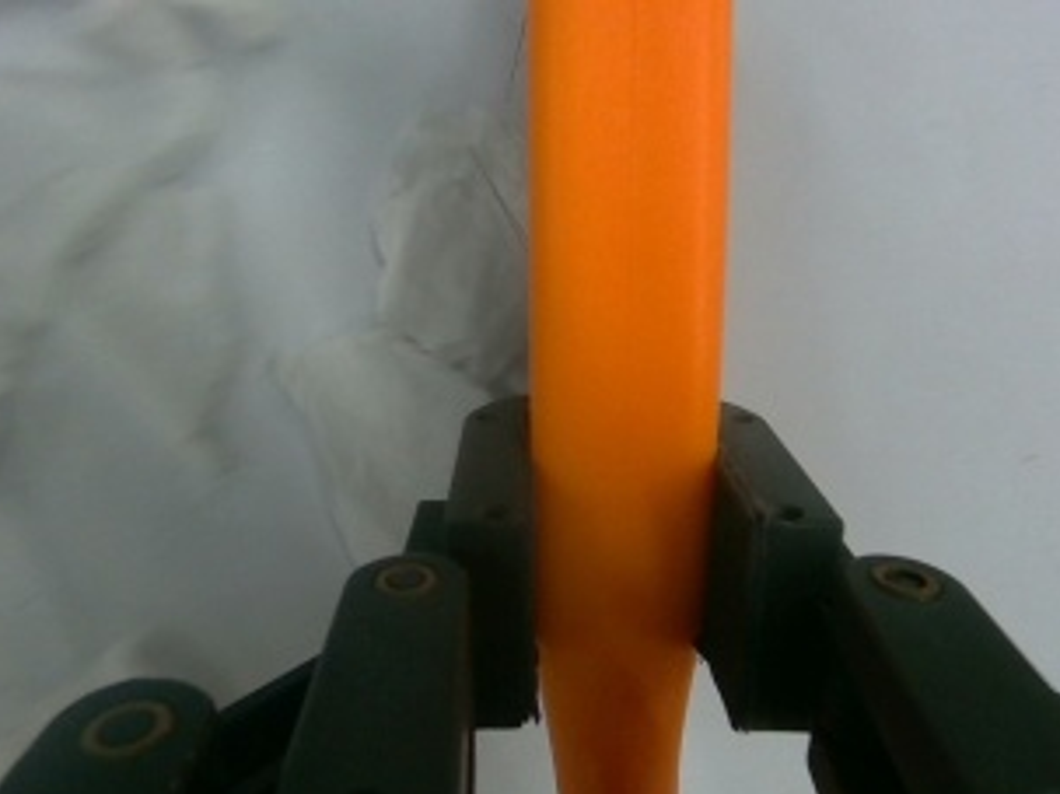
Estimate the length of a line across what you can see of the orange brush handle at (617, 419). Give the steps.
Real size ≈ 2.1 cm
Edges: (533, 419), (715, 419)
Apparent size = 715 − 533 = 182 px
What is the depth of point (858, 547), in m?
0.170
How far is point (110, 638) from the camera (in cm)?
13.7
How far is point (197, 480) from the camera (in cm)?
14.1
